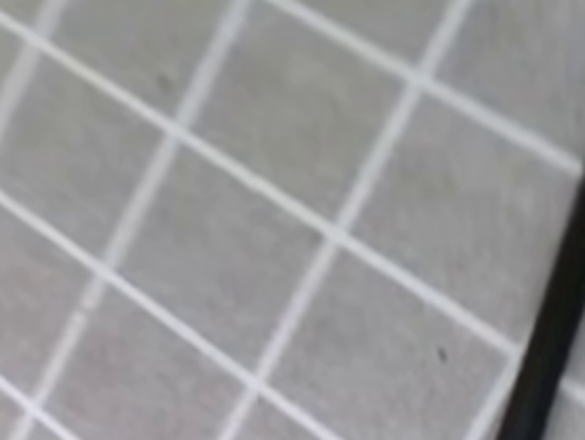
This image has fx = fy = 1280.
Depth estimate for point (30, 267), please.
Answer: 31.1 cm.
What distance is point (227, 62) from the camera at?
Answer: 29.1 cm.
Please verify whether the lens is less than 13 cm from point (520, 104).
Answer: No.
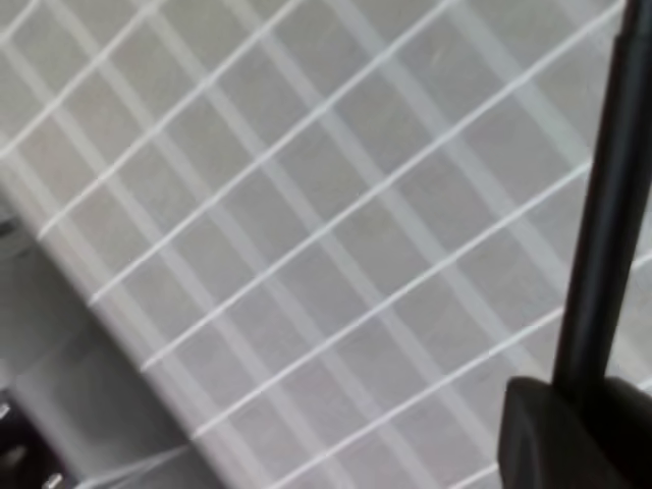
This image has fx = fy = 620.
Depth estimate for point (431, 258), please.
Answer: 29.8 cm.
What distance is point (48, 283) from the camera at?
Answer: 59.5 cm.
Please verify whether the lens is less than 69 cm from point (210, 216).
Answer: Yes.
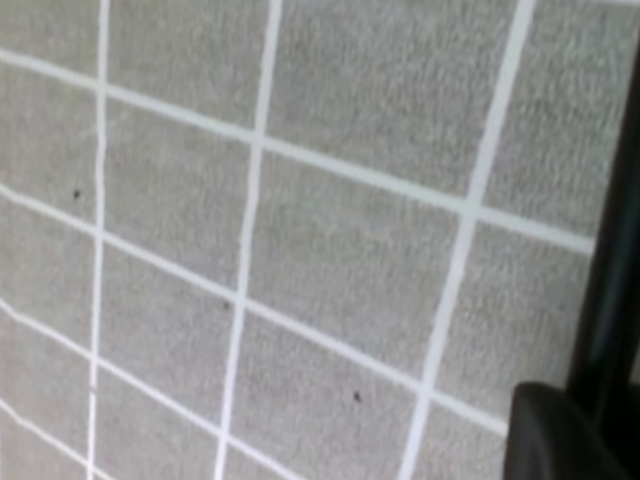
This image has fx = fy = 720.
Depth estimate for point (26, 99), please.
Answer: 18.2 cm.
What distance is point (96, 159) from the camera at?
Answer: 17.4 cm.
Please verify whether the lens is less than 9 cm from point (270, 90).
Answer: No.
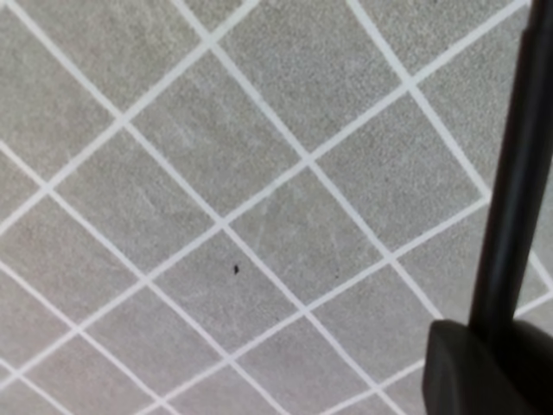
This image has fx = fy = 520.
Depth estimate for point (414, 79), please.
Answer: 16.5 cm.
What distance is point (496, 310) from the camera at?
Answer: 9.6 cm.
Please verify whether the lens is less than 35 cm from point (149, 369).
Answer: Yes.
